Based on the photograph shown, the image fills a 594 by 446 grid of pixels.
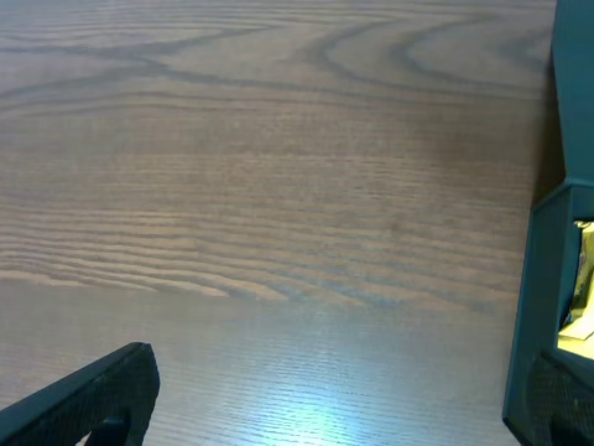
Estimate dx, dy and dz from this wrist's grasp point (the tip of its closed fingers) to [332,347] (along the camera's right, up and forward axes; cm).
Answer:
(2.3, -7.7, 26.3)

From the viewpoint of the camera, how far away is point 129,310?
418 mm

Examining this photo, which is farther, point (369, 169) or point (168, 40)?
point (168, 40)

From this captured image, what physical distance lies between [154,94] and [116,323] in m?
0.247

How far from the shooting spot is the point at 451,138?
1.198 feet

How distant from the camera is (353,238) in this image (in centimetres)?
37.1

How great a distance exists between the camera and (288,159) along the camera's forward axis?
404 mm

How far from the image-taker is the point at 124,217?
44.0 centimetres

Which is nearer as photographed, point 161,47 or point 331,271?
point 331,271

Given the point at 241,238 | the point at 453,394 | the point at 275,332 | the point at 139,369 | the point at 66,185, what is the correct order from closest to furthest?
the point at 139,369
the point at 453,394
the point at 275,332
the point at 241,238
the point at 66,185

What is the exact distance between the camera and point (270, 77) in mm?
427

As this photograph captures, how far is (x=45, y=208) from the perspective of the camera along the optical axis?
1.537 feet

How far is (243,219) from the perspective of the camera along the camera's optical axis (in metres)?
0.404

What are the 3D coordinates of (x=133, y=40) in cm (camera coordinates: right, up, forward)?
(-18.8, 21.1, 48.4)

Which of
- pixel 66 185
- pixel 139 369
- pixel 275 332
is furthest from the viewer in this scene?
pixel 66 185

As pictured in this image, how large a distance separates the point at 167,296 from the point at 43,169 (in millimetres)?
217

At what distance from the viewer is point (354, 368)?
1.146ft

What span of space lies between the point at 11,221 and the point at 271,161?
0.304 metres

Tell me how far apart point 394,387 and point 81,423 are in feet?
1.014

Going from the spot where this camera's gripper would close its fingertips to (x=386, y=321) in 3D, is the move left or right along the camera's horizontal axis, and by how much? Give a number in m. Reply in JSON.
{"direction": "right", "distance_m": 0.071}

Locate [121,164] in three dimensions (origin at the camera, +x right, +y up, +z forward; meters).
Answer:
(-0.187, 0.064, 0.454)

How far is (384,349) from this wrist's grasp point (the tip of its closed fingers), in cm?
27.1

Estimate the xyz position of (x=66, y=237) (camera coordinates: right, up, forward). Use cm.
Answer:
(-24.5, -1.5, 45.4)

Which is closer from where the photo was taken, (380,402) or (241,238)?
(380,402)

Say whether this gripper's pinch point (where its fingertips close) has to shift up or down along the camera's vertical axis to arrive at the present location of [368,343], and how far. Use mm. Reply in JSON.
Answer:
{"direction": "down", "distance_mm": 73}

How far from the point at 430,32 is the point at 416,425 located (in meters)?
0.368

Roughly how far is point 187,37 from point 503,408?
0.487 m
